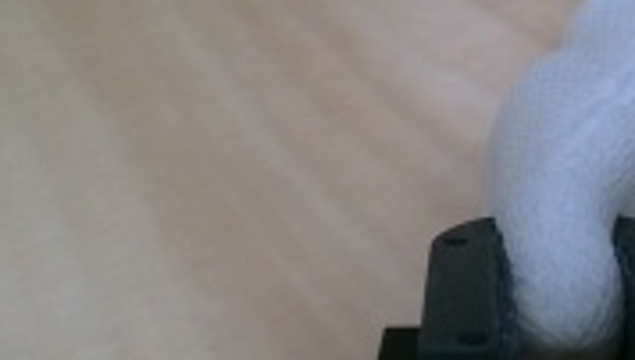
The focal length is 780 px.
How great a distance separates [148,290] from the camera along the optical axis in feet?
0.440

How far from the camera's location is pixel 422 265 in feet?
0.427

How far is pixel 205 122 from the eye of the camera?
150 millimetres

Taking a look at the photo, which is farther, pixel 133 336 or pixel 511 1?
pixel 511 1

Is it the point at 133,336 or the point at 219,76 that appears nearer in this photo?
the point at 133,336

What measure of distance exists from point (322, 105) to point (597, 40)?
0.178 ft

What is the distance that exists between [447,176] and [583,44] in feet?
0.112

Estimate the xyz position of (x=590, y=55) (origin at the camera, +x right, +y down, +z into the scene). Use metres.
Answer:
(0.041, -0.019, 0.112)

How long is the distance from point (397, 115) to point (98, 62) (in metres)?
0.058

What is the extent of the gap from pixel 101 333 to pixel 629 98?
0.089m

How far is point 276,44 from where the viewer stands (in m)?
0.157

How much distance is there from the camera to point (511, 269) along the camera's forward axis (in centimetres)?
9.0

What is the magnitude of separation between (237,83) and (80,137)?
29 mm

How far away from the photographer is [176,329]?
0.426 ft

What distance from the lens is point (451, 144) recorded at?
0.141 m

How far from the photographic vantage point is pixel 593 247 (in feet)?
0.288

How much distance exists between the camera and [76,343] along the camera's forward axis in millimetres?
131

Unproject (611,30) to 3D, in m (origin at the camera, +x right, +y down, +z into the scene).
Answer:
(0.045, -0.024, 0.115)

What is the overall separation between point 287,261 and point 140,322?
0.025 meters

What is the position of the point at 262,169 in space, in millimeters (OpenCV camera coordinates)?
(-9, -2, 143)
